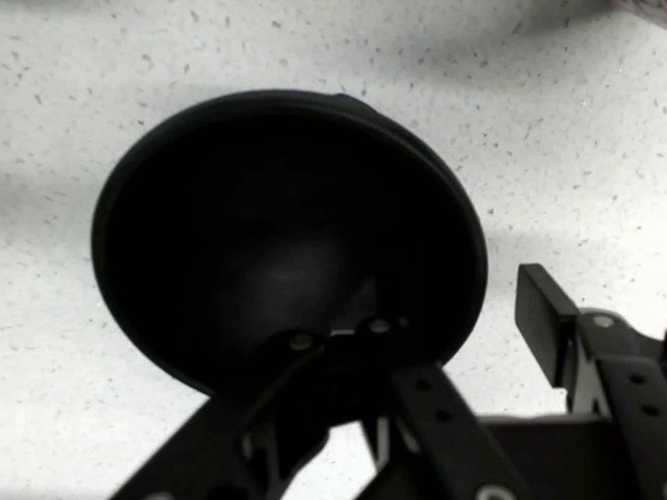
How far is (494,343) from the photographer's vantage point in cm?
26.0

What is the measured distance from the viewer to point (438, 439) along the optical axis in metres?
0.08

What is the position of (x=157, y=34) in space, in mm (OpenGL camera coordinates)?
(-60, 75, -186)

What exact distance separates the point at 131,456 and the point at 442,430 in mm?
296

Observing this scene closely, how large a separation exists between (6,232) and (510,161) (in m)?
0.21

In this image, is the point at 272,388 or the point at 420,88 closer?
the point at 272,388

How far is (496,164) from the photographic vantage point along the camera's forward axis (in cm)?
20.5

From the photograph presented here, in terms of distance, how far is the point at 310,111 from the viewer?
0.445ft

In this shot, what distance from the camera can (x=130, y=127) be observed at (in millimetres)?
206

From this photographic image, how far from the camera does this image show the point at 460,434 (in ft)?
0.27

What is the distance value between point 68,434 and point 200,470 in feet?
0.91

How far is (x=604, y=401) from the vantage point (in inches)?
3.56

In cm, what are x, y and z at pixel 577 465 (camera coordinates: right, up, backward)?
(3.9, -3.4, -8.2)

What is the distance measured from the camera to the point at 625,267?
23.0 centimetres

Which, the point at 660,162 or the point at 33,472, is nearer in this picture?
the point at 660,162

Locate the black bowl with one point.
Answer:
[222,206]

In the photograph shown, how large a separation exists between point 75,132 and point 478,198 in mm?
160
